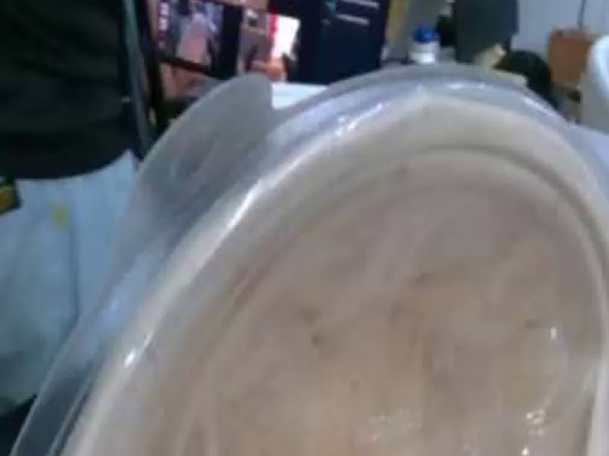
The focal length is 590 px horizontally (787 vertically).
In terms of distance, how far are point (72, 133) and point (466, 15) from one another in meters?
1.160

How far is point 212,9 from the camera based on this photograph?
1.307 metres

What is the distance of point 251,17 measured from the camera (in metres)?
1.278

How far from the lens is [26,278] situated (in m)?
0.777

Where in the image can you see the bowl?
[343, 415]

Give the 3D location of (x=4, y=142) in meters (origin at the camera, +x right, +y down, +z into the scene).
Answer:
(-0.363, -0.077, 0.728)

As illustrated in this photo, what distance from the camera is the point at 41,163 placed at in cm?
76.2

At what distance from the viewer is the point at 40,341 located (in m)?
0.802

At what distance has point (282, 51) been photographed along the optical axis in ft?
4.141

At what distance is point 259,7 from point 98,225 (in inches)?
23.31

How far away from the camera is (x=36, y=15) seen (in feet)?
2.346

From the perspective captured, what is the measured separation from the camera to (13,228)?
0.754 metres

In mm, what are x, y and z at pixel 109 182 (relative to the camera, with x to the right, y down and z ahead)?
(-270, -46, 831)
